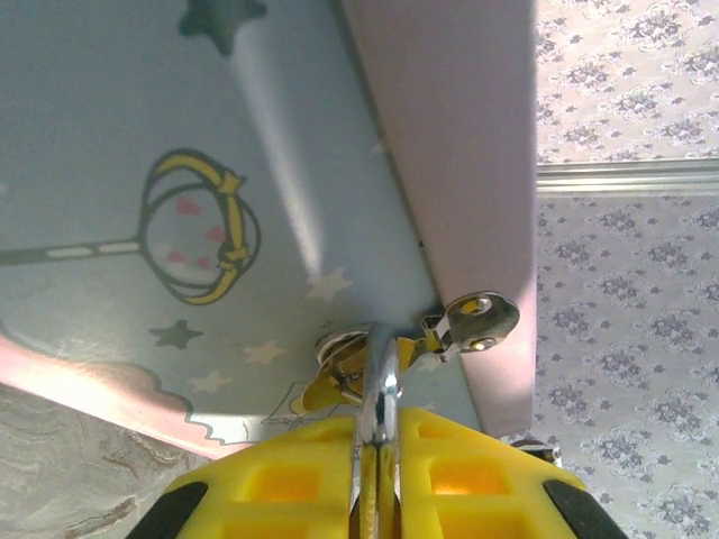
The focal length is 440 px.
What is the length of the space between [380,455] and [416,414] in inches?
0.96

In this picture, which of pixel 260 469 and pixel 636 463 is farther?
pixel 636 463

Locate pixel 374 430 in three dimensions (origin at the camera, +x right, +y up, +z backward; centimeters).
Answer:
(0.1, -2.3, -6.3)

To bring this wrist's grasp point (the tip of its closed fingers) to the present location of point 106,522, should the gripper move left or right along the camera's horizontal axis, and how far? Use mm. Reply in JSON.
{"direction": "left", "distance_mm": 86}

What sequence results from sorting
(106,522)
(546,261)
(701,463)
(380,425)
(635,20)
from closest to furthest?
(380,425) → (106,522) → (635,20) → (701,463) → (546,261)

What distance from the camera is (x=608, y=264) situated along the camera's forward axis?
0.67m

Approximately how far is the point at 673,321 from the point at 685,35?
0.36m

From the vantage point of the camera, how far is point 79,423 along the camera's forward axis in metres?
0.13

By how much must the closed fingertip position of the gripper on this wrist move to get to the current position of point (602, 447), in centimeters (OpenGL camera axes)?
(31.1, -19.8, -48.1)

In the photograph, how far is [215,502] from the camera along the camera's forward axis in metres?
0.06

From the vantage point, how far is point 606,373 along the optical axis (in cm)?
61.1

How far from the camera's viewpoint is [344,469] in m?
0.07

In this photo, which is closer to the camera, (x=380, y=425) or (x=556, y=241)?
(x=380, y=425)

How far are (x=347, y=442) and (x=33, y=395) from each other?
0.328 feet

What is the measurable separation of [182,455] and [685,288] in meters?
0.70

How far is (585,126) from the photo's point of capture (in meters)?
0.65

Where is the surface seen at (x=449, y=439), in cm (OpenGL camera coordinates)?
(1.5, -2.9, -7.6)

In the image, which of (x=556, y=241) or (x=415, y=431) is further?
(x=556, y=241)

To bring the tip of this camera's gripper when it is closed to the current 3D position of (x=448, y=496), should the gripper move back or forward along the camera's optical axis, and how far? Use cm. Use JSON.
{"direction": "back", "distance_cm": 3.4}

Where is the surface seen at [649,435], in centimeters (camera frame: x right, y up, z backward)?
(36.8, -21.3, -56.3)

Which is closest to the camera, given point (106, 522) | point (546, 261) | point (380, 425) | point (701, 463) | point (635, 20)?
point (380, 425)

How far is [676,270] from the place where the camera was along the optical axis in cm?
63.6

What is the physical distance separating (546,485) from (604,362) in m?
0.65

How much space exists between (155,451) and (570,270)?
666 mm

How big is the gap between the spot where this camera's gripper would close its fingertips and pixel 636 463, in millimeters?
613

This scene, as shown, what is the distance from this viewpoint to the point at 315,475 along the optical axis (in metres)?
0.07

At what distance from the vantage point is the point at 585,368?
62.1 cm
